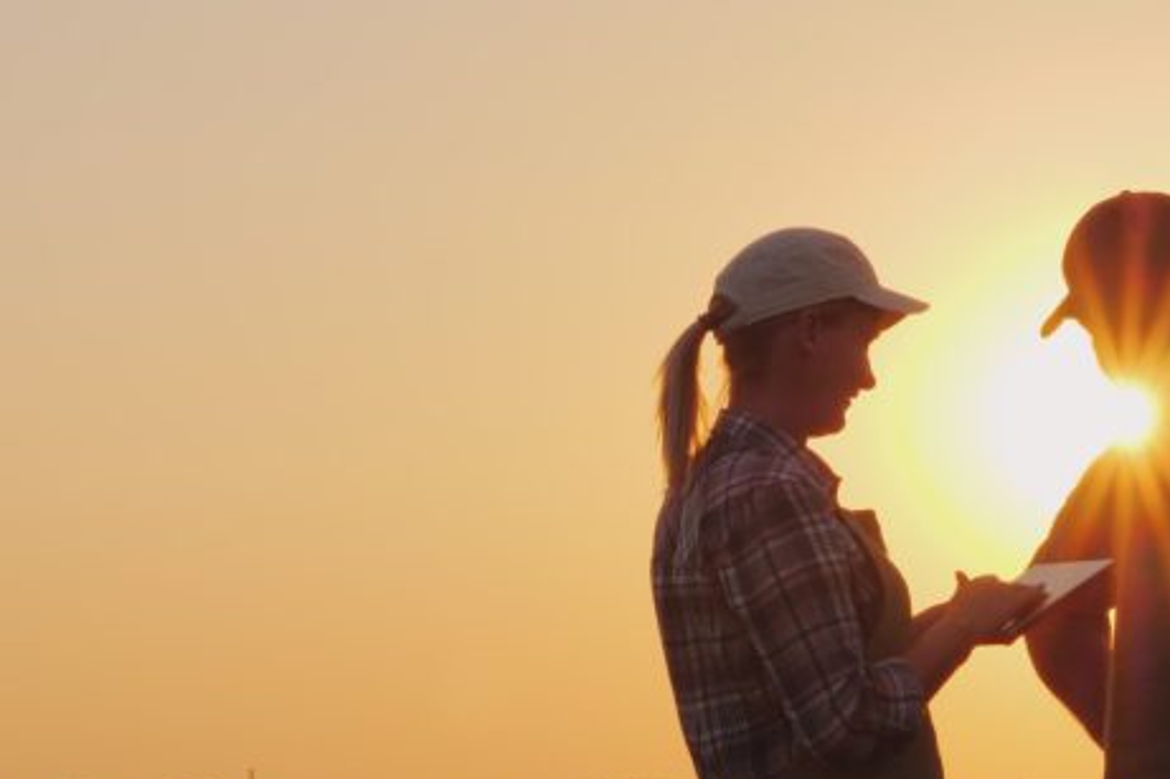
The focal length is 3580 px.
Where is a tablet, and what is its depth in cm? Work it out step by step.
Position in the image: (1054, 587)
Edge pixels: (1003, 628), (1110, 559)
Apparent size = √((1110 − 1003)² + (628 − 559)²) = 127 px
Actual size ≈ 15.8 cm
Depth = focal length × actual size / apparent size = 3580 × 15.8 / 127 = 445.4 cm
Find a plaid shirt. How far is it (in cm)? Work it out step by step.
Position in the image: (772, 620)
Edge pixels: (737, 412), (788, 767)
Apparent size = √((788 − 737)² + (767 − 412)²) = 359 px
Actual size ≈ 44.5 cm
Depth = focal length × actual size / apparent size = 3580 × 44.5 / 359 = 443.8 cm
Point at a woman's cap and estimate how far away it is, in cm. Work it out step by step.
Position in the image: (803, 277)
Edge pixels: (716, 280), (922, 300)
Apparent size = √((922 − 716)² + (300 − 280)²) = 207 px
Actual size ≈ 27.1 cm
Depth = focal length × actual size / apparent size = 3580 × 27.1 / 207 = 468.7 cm
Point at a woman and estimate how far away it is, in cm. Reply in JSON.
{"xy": [800, 605], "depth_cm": 437.9}
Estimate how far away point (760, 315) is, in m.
4.661
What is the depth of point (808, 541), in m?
4.408
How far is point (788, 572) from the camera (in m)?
4.379
